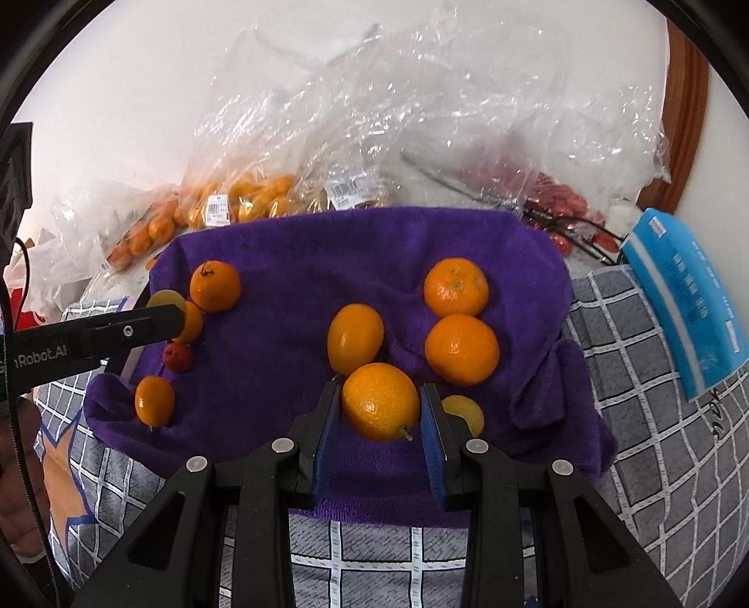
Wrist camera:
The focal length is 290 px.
Is the large orange at pixel (x=461, y=347) more than 1.7 centimeters wide, edge to edge?
Answer:
Yes
Pick the nearer of the large orange at pixel (x=461, y=347) and the purple towel.
Answer:
The large orange
